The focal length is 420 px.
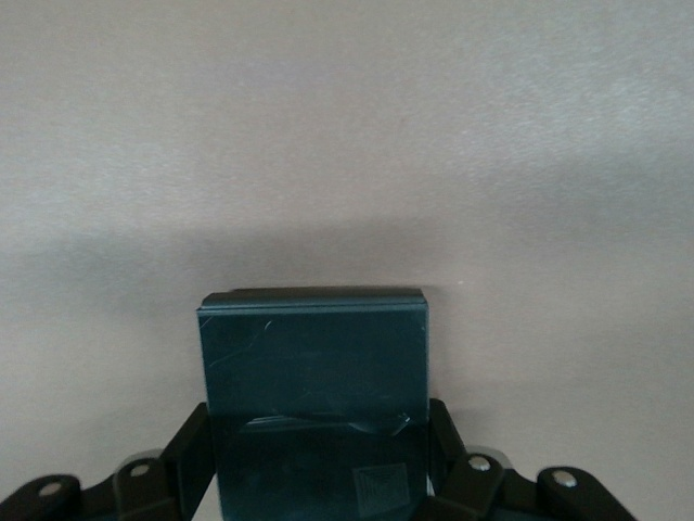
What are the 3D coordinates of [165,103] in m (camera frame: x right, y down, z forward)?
(-0.060, -0.052, 0.136)

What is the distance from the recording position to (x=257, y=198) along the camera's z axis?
13.9cm

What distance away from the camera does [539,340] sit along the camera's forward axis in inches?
5.52

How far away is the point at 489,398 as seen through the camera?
0.144 meters

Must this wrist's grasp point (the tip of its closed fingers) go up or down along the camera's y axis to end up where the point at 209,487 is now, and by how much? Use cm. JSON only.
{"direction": "down", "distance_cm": 2.3}

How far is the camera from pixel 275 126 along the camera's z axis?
0.135m

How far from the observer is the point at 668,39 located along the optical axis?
0.124 metres

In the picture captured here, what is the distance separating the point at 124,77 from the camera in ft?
0.445

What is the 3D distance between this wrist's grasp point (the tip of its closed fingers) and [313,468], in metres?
0.031

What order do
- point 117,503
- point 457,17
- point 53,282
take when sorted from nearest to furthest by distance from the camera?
1. point 117,503
2. point 457,17
3. point 53,282

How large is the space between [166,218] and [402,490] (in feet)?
0.389

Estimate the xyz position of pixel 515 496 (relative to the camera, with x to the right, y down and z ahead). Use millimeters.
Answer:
(41, 57, 102)

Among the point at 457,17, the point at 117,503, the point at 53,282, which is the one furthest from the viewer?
the point at 53,282

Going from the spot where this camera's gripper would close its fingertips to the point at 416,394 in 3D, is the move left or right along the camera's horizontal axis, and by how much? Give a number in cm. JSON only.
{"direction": "right", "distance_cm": 3.2}

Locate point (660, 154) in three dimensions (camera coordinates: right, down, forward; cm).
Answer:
(9.7, -3.3, 12.9)

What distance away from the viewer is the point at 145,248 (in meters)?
0.144

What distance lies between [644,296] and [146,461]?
0.522ft

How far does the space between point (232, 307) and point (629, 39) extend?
0.144 meters

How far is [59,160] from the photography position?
0.462ft

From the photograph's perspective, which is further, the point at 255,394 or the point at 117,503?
the point at 255,394

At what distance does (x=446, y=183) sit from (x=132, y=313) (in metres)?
0.117

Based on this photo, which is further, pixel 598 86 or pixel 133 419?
pixel 133 419

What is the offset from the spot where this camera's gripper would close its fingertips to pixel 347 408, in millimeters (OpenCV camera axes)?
(10, -14, -34)

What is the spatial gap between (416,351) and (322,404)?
0.110 ft

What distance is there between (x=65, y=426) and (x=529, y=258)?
0.582 feet

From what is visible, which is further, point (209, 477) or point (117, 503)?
point (209, 477)

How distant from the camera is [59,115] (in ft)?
0.455
